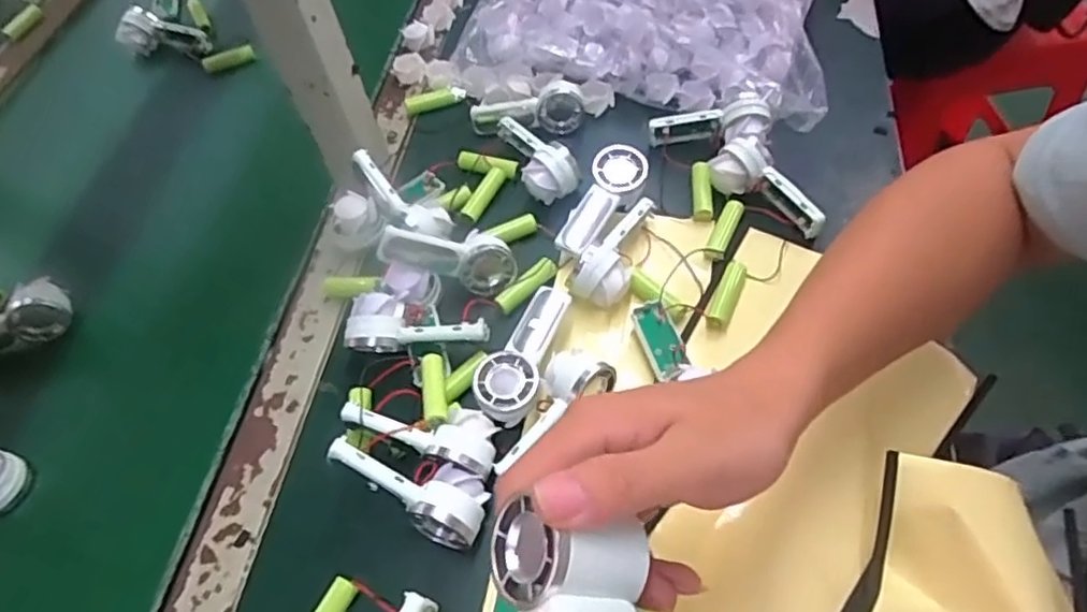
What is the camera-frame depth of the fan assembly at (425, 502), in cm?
39.5
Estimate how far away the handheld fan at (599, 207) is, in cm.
50.7
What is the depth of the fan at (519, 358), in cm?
44.4
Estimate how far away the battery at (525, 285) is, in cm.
48.6
